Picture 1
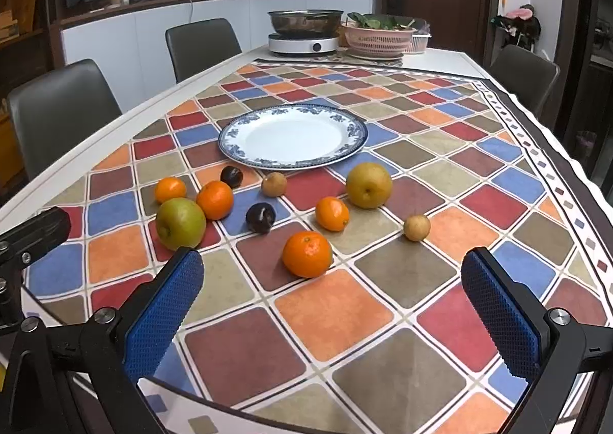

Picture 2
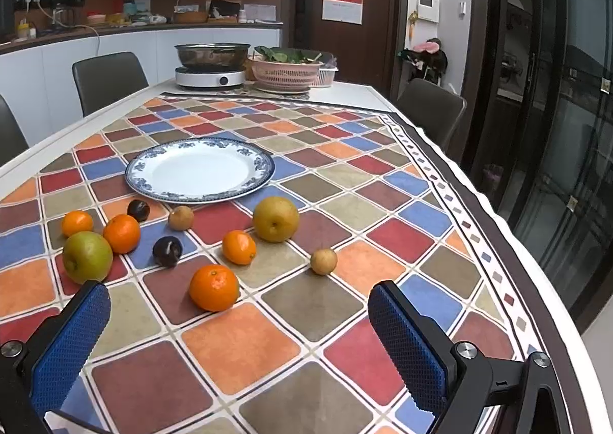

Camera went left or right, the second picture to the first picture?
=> Left
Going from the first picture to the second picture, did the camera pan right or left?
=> Right
